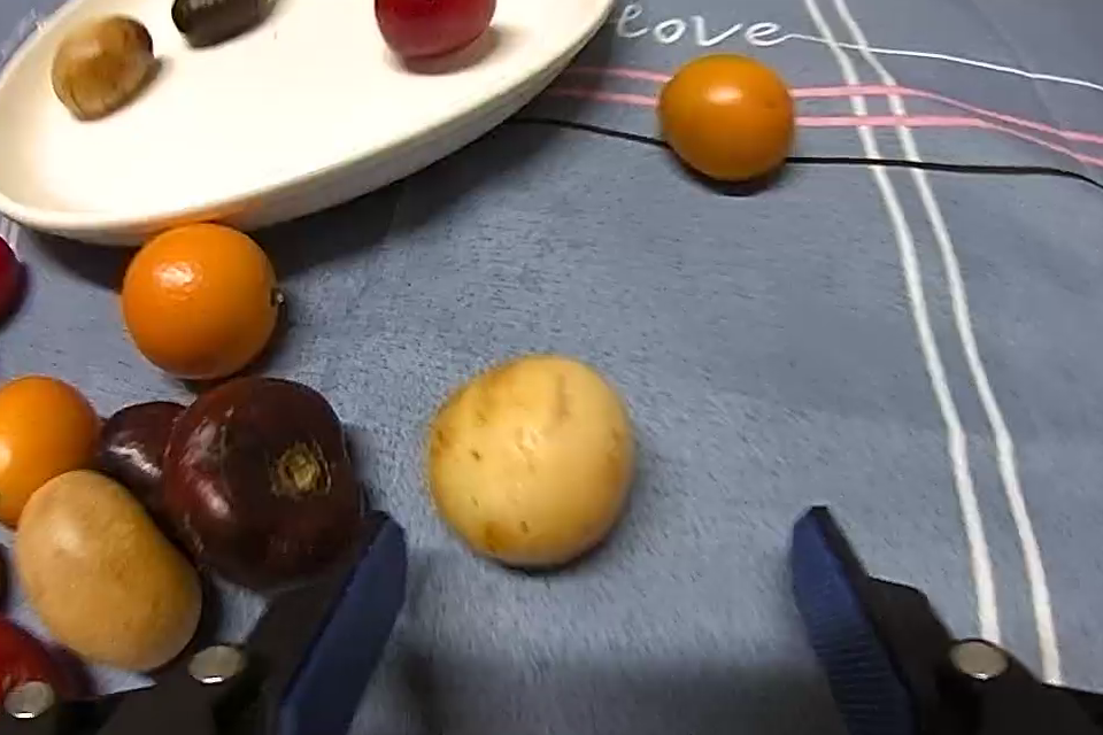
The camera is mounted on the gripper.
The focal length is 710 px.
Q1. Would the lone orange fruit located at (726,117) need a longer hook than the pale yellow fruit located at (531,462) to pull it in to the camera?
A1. Yes.

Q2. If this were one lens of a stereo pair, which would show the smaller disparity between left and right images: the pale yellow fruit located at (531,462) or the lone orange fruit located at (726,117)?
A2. The lone orange fruit.

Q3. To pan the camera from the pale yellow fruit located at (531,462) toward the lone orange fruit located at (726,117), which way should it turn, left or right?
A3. Right.

